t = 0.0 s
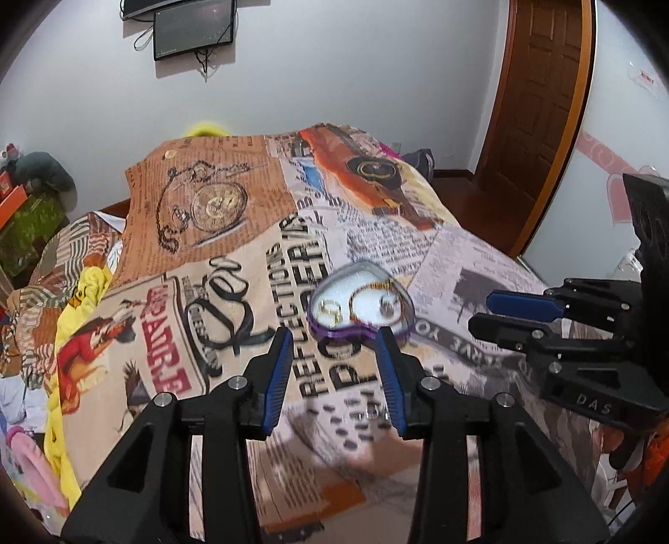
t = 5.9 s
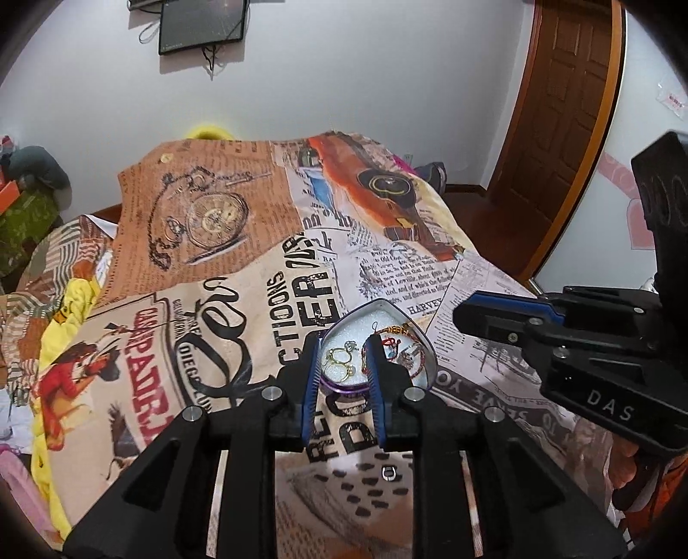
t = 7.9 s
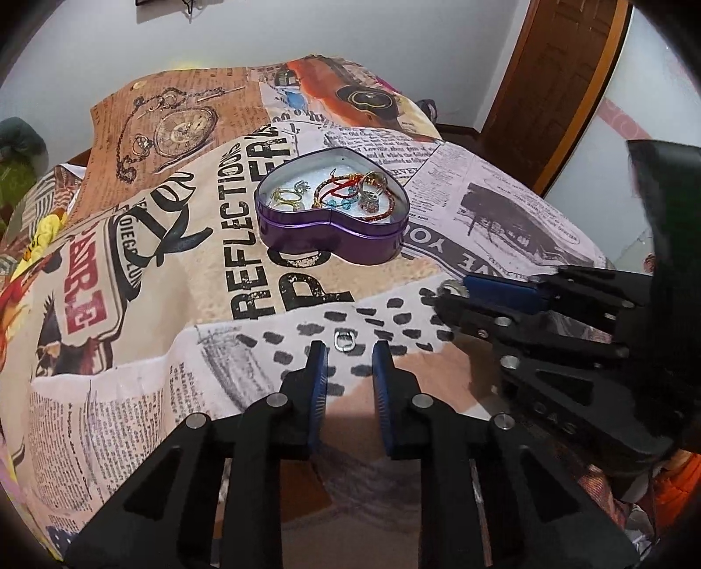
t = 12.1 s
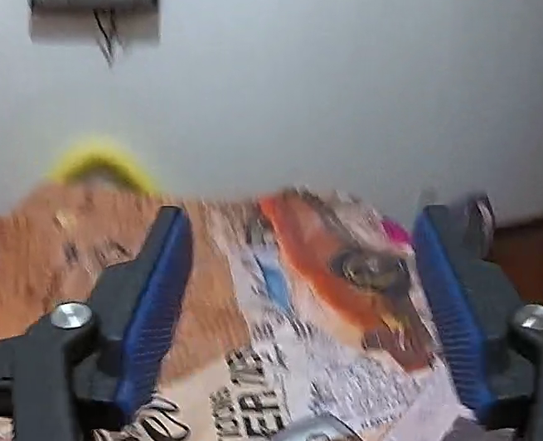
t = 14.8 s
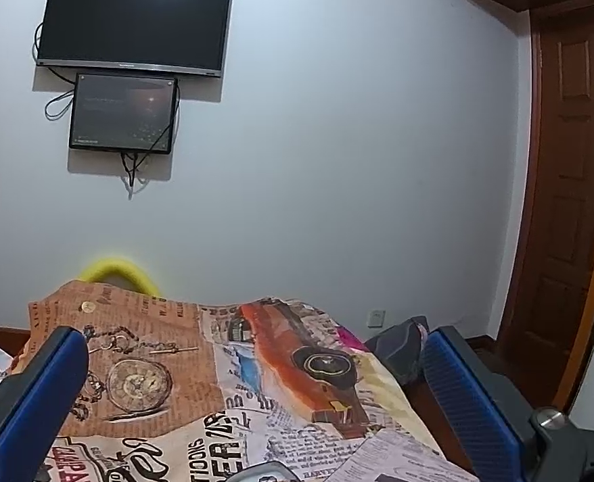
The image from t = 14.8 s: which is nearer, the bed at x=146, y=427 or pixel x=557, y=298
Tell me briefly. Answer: Pretty sure it's the bed at x=146, y=427.
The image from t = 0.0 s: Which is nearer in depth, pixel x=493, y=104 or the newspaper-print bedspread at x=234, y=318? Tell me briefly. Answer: the newspaper-print bedspread at x=234, y=318
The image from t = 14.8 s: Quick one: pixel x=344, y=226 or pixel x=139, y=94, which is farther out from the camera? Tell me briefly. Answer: Pixel x=344, y=226 lies farther out.
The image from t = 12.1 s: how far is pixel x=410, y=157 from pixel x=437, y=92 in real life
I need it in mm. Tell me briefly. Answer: Just about 269 millimeters.
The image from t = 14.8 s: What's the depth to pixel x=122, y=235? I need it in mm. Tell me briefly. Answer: Depth: 1538 millimeters.
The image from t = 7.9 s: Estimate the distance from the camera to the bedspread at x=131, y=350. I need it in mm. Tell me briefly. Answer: It's about 121 millimeters away.
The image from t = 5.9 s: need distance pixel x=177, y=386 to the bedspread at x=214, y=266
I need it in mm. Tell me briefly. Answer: Around 252 millimeters.
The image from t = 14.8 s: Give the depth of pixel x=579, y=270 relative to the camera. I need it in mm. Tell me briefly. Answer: 1730 millimeters or so.
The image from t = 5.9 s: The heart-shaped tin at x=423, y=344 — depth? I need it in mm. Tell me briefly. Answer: Close to 222 millimeters.
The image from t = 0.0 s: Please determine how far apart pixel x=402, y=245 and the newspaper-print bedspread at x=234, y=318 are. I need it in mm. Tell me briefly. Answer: My estimate is 234 millimeters.
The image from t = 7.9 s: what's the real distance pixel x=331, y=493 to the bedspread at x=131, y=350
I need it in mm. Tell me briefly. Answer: Roughly 139 millimeters.
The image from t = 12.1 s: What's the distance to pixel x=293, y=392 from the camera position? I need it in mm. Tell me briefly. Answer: It's 545 millimeters away.
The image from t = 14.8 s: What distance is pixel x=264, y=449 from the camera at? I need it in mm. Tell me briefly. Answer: I'd estimate 522 millimeters.
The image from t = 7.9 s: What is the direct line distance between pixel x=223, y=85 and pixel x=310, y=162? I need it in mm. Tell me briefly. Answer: Just about 454 millimeters.
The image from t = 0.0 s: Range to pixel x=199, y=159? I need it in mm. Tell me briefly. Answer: Close to 510 millimeters.
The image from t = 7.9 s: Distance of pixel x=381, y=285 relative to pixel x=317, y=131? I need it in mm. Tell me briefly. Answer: It comes to 199 millimeters.
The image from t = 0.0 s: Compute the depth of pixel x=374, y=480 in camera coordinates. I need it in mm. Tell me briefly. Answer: 136 millimeters, roughly.
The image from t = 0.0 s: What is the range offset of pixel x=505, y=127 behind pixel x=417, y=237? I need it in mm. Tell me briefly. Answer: 1075 millimeters.
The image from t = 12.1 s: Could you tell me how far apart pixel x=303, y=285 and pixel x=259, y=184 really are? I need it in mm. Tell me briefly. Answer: Approximately 920 millimeters.
